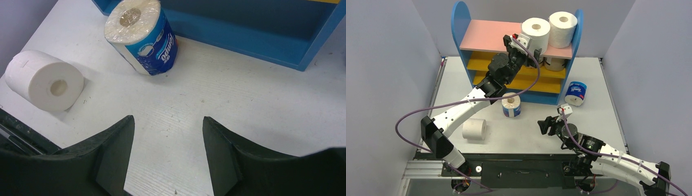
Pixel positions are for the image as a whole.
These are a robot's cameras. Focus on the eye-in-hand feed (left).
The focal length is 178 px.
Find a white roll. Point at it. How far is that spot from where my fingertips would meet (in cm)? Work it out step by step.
Where the fingertips would meet: pixel (167, 119), depth ≈ 14.9 cm
White roll: pixel (42, 79), depth ≈ 33.5 cm
Forward = object depth - fingertip depth = 33.5 - 14.9 = 18.6 cm
Right of the fingertips ≈ -24.3 cm
Down from the fingertips ≈ -5.2 cm
Straight-line distance = sqrt(forward^2 + right^2 + down^2) = sqrt(18.6^2 + (-24.3)^2 + (-5.2)^2) = 31.0 cm
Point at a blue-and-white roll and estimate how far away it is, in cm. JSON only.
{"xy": [143, 38], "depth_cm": 27.5}
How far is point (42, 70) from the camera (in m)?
0.330
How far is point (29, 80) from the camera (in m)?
0.321
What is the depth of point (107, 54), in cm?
44.0
